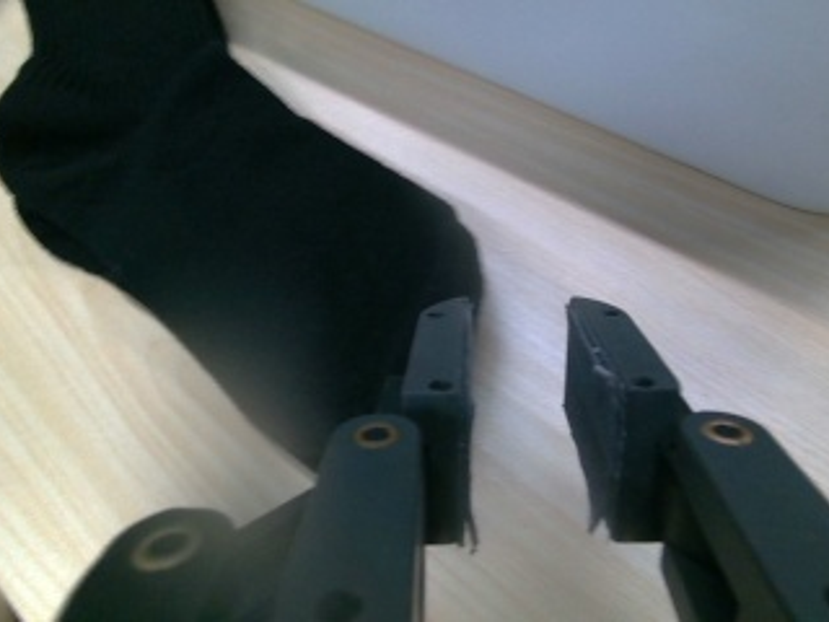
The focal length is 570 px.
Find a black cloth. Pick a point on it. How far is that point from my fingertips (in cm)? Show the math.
Where the fingertips would meet: pixel (515, 343), depth ≈ 11.2 cm
Black cloth: pixel (283, 250), depth ≈ 17.9 cm
Forward = object depth − fingertip depth = 17.9 − 11.2 = 6.7 cm
Right of the fingertips ≈ -6.8 cm
Down from the fingertips ≈ -2.6 cm
Distance = √(forward² + right² + down²) = √(6.7² + (-6.8)² + (-2.6)²) = 9.9 cm
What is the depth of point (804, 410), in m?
0.14
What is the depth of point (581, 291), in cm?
16.2
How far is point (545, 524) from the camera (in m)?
0.14
